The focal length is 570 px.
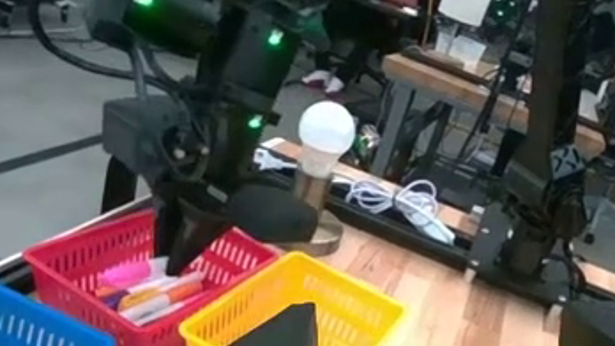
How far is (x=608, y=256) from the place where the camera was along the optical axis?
3024mm

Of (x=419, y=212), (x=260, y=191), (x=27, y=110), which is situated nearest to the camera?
(x=260, y=191)

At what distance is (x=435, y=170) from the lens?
2.918 metres

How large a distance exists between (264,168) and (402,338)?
0.304m

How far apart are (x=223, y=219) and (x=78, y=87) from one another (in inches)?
131.75

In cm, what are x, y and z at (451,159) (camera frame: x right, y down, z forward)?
(79.2, -7.3, 308.8)

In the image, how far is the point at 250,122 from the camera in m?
0.413

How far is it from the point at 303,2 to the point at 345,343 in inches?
10.59

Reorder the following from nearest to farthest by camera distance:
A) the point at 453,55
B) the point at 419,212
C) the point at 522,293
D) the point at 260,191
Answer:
the point at 260,191
the point at 522,293
the point at 419,212
the point at 453,55

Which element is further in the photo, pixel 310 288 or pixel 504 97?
pixel 504 97

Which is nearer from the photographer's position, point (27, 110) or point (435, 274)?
point (435, 274)

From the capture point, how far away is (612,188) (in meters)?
3.355

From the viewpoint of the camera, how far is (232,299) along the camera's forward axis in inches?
16.44

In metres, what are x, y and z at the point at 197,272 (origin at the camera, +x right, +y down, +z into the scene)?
(-0.093, 0.087, 0.504)

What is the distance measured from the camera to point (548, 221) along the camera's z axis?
60.6 centimetres

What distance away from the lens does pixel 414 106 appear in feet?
7.275

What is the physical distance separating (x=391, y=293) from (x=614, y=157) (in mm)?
3091

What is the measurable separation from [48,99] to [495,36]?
2308mm

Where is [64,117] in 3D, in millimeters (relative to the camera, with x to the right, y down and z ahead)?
(-1175, -262, 3050)

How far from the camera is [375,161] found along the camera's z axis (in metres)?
2.235

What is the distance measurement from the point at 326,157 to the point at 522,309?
27.7 cm

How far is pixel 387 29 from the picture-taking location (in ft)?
14.287

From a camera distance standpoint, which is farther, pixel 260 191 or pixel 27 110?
pixel 27 110
